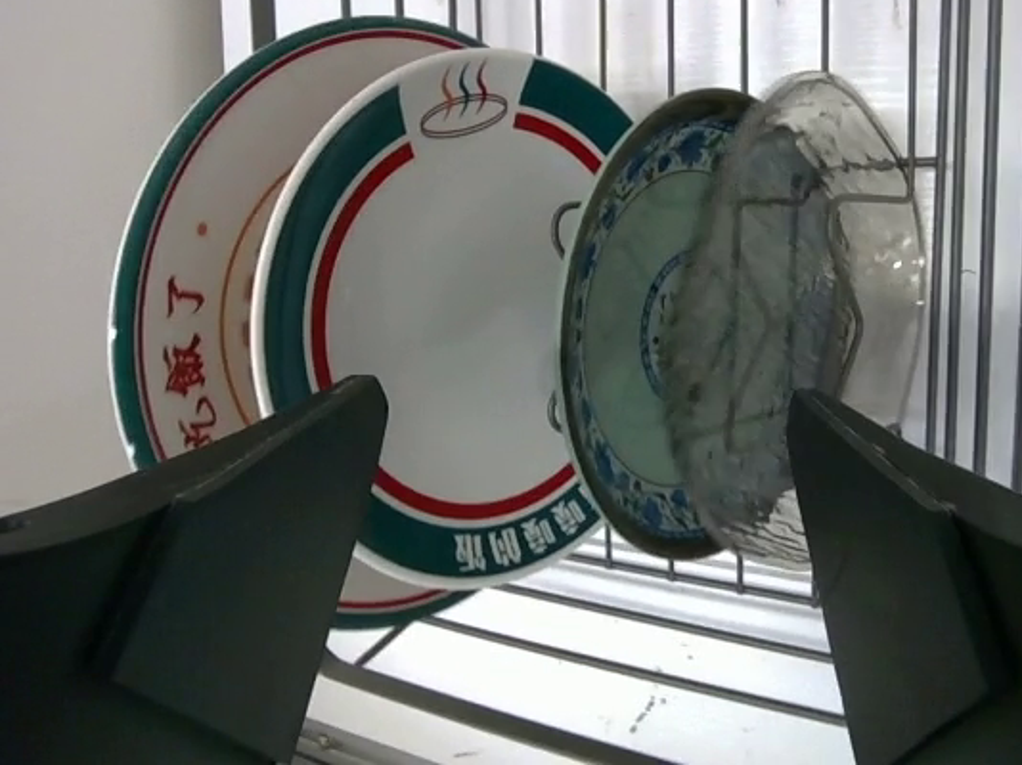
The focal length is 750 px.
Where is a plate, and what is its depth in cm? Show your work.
Location: (406, 272)
Edge pixels: (412, 580), (453, 51)
Span in pixels = √((453 - 412)² + (580 - 51)²) = 531 px
Real span ≈ 16.3 cm
Distance from the camera = focal length × real span / span in pixels = 750 × 16.3 / 531 = 23.0 cm
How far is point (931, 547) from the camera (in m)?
0.081
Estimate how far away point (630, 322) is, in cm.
22.4
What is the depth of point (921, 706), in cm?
8.4
